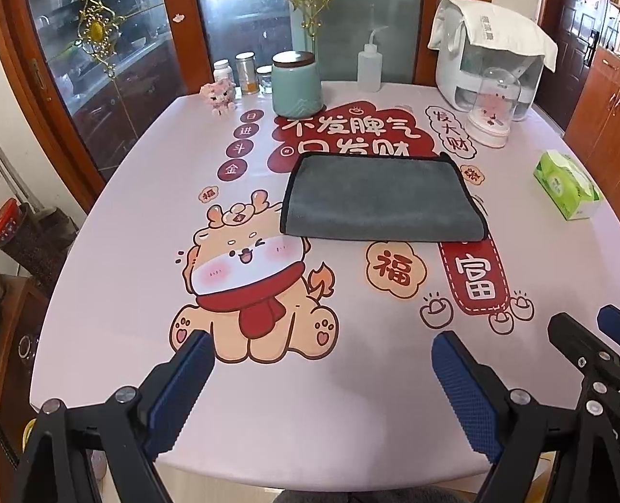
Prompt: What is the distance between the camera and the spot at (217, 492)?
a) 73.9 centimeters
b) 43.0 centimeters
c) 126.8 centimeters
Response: a

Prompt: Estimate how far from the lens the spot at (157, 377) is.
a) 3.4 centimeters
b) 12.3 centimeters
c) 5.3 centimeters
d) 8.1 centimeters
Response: d

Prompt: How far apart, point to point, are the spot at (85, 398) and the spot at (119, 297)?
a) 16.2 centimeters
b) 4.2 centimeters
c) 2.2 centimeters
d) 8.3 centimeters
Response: a

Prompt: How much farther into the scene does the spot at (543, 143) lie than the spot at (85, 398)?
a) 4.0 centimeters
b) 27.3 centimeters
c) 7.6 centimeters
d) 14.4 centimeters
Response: b

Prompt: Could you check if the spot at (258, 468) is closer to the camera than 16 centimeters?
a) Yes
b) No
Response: b

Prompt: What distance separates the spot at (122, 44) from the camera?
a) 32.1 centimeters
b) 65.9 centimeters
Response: b

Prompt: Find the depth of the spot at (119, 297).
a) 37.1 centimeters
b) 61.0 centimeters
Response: a

